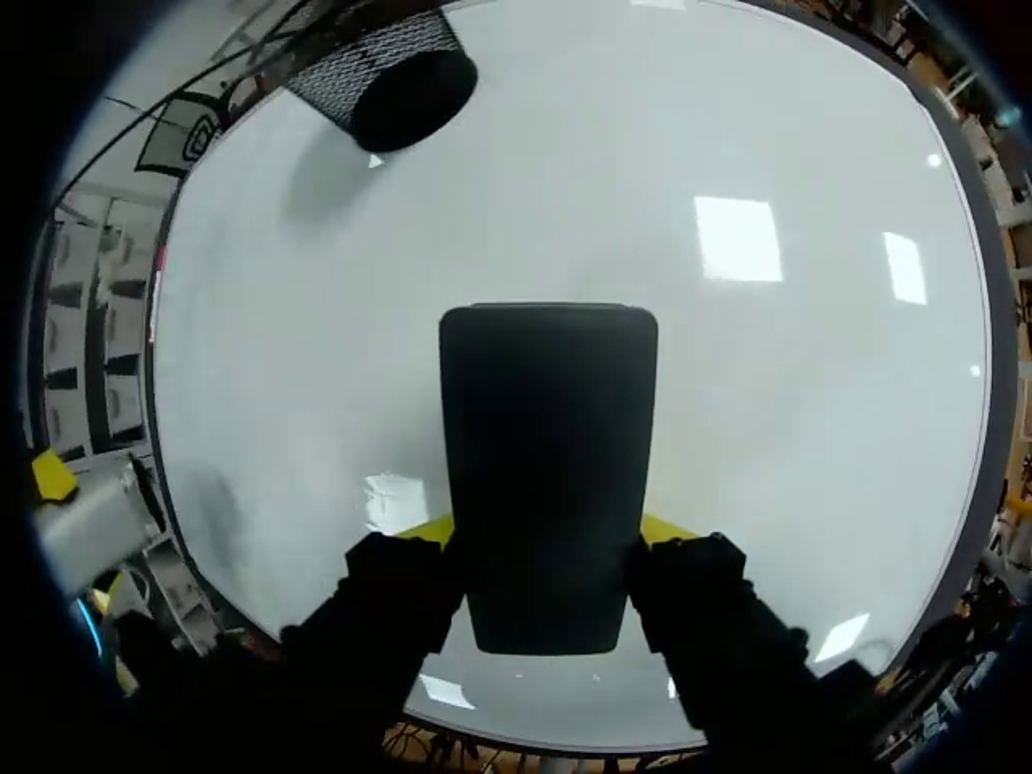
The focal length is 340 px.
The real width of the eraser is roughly 49 mm.
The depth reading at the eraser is 79 mm.
